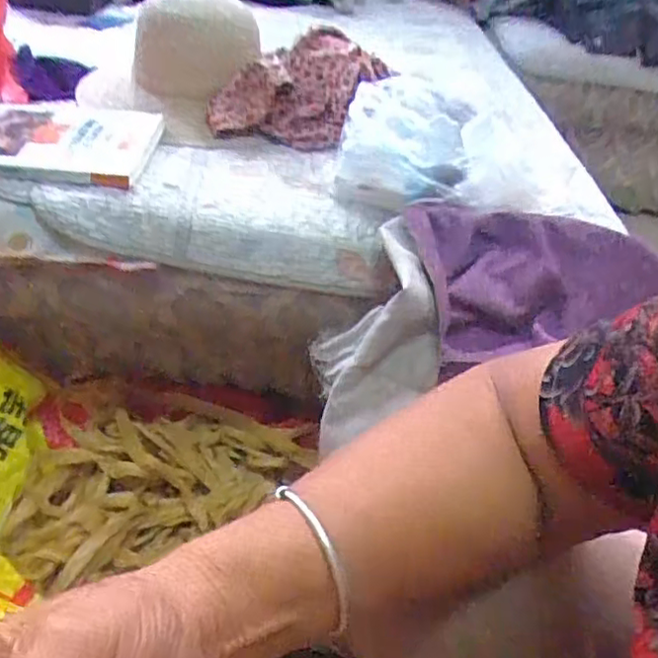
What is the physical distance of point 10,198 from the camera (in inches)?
27.69

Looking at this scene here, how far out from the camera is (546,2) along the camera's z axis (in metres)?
1.375

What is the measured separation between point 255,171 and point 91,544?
478 mm

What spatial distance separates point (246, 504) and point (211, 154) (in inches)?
17.47

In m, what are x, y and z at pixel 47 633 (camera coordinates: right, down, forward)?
(-0.078, 0.085, 0.180)

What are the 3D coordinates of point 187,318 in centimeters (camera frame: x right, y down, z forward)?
(-16.8, -1.2, 76.5)

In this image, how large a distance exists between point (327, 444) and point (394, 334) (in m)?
0.128

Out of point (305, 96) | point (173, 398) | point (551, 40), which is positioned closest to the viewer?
point (305, 96)

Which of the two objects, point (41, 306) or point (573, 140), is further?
point (573, 140)

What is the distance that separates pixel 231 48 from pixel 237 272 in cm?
35.0

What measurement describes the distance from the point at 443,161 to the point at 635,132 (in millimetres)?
1148

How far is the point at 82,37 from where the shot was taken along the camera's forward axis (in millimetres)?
1246

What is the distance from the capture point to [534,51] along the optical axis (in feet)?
4.707

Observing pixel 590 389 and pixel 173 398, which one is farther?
pixel 173 398

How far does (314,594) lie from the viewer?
0.843ft

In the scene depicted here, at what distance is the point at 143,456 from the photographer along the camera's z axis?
835mm

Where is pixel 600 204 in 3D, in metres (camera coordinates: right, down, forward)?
(0.341, -0.157, 0.812)

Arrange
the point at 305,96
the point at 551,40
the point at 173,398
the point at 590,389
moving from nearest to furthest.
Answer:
the point at 590,389 < the point at 305,96 < the point at 173,398 < the point at 551,40

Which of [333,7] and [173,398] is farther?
[333,7]

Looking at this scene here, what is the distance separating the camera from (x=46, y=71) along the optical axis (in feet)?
3.129

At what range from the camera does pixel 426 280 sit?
0.630 m

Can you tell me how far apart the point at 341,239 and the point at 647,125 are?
3.998 feet

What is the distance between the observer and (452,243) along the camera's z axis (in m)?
0.691
